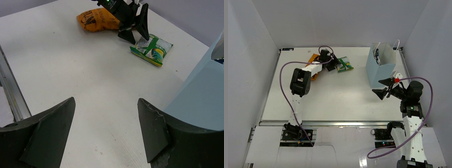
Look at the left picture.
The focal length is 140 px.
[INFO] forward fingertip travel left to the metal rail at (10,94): 16.8 cm
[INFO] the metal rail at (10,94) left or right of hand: left
